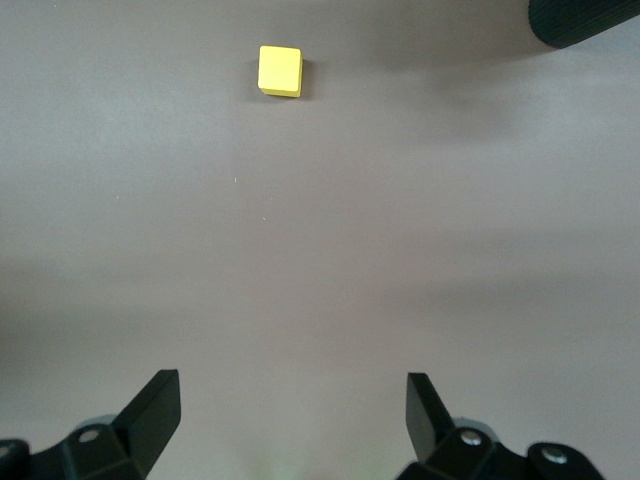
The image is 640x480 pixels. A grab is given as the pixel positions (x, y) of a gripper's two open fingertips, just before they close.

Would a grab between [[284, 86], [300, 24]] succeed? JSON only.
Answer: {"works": false, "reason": "finger_hits_object"}

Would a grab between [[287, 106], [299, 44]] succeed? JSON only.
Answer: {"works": true}

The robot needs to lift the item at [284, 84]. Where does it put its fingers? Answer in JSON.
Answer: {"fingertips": [[255, 72], [309, 76]]}

